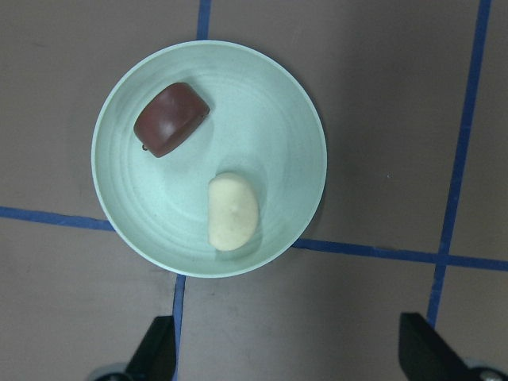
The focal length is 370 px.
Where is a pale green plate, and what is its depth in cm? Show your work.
Location: (259, 132)
Edges: (208, 40), (208, 276)
Size in the image = 276 - 40 = 236 px
Real size: about 19.9 cm
Distance = focal length * real size / size in the image = 370 * 19.9 / 236 = 31.2 cm
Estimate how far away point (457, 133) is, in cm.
32.8
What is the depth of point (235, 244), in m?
0.305
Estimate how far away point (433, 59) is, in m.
0.321
